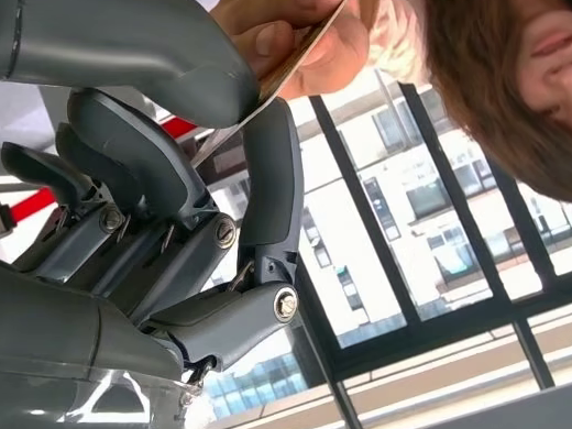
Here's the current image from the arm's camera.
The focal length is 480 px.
What is the direct line distance between pixel (462,217) and pixel (523,204)?
A. 0.2 m
B. 0.7 m
C. 0.1 m
D. 0.3 m
Answer: D. 0.3 m
What is the direct line distance between pixel (331,273) and pixel (419,371)?
A. 0.1 m
B. 0.8 m
C. 0.4 m
D. 0.2 m
Answer: B. 0.8 m
What is the direct line distance between pixel (341,265) and pixel (436,318)?
A. 1.2 m
B. 0.7 m
Answer: B. 0.7 m
What depth does the camera see pixel (329,310) at?
A. 0.9 m
B. 3.2 m
C. 1.7 m
D. 0.5 m
Answer: B. 3.2 m
